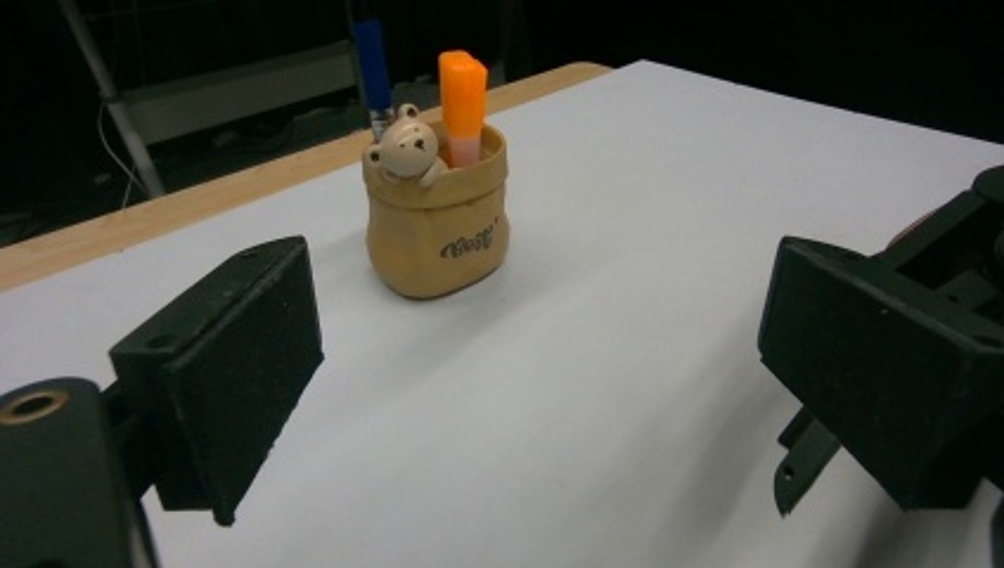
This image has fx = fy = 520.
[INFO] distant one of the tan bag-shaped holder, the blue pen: The tan bag-shaped holder
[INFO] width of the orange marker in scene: 2.0 cm
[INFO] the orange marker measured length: 5.5 cm
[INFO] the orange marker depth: 23.7 cm
